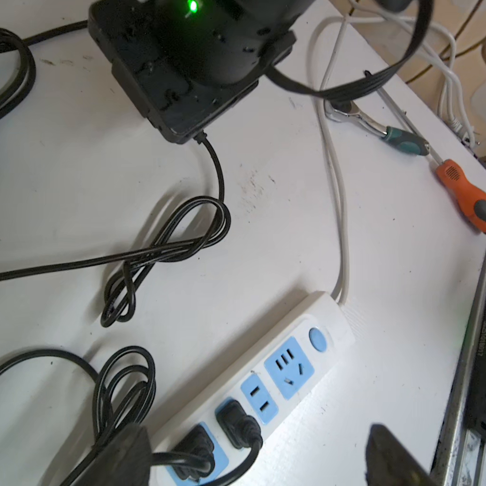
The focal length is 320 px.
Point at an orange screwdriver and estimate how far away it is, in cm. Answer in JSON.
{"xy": [470, 197], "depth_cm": 40.2}
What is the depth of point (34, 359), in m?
0.211
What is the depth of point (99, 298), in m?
0.234
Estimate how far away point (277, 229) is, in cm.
30.7
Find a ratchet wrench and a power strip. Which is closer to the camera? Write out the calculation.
Ratchet wrench: pixel (386, 133), depth ~ 38.5 cm
Power strip: pixel (296, 341), depth ~ 25.8 cm
Depths: 25.8 < 38.5
Closer to the camera: power strip
